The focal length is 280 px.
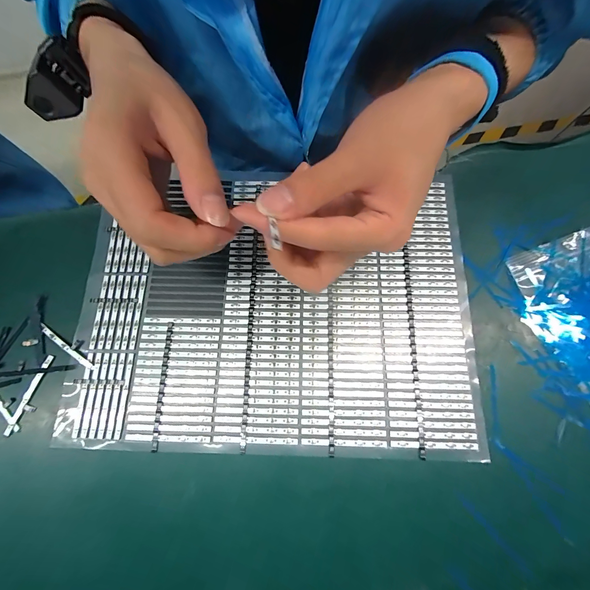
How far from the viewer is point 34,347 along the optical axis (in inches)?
8.67

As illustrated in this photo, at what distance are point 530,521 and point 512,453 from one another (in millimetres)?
41

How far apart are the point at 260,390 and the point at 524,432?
191mm

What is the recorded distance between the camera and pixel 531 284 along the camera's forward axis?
0.22 meters

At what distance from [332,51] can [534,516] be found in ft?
1.13

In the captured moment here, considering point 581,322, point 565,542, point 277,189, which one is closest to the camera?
point 277,189

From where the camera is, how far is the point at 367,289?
0.746 ft

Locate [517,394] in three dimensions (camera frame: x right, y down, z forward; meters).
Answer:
(0.165, 0.073, 0.208)

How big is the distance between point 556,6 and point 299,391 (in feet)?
1.10

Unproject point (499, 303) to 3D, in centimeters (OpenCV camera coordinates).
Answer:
(16.3, 0.7, 22.4)

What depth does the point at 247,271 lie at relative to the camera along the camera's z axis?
23.3cm

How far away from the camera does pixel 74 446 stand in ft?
0.67

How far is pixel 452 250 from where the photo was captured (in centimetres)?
23.4

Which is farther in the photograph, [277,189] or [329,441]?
[329,441]

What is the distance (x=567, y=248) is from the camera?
0.23 metres

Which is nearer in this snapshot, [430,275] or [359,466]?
[359,466]

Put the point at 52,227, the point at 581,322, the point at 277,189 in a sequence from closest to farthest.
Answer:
the point at 277,189 < the point at 581,322 < the point at 52,227

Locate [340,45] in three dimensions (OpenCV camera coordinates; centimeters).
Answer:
(3.1, -17.0, 19.1)

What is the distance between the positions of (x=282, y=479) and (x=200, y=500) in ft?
0.19

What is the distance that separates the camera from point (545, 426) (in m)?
0.20

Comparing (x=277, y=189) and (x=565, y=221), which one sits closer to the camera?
(x=277, y=189)

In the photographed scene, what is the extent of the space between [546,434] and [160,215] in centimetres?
28.7

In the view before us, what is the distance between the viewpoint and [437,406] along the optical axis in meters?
0.20
